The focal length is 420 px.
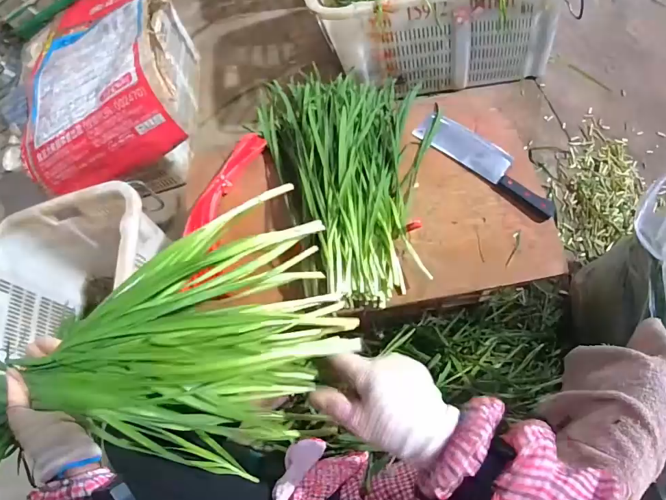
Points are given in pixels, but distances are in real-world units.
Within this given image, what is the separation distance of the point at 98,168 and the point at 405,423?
35.47 inches

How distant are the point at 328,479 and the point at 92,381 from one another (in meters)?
0.33

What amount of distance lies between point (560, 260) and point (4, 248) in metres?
1.14

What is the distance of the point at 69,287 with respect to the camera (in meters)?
0.94

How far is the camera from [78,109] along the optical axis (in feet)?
2.63

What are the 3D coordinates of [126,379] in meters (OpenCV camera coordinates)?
(-0.168, 0.106, 0.306)

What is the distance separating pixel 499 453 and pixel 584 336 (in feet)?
1.59

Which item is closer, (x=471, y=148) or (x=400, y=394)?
(x=400, y=394)

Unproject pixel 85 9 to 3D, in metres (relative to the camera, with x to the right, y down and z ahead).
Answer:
(-0.741, -0.813, 1.030)

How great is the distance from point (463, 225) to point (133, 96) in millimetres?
683

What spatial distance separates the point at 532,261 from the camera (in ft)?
1.92

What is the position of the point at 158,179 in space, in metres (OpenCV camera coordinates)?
(-0.448, -0.192, 1.030)

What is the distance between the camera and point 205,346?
32.6 centimetres

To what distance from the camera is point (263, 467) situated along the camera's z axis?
754mm

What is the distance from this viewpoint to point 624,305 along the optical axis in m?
0.56

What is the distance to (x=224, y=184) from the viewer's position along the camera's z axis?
0.72m

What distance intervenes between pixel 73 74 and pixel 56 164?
243 millimetres

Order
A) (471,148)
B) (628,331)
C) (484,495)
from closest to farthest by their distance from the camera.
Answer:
1. (484,495)
2. (628,331)
3. (471,148)

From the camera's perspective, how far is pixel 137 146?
866 mm

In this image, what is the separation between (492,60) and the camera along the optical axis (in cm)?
101.5

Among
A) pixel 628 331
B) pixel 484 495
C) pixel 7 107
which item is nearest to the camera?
pixel 484 495

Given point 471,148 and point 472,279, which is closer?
point 472,279
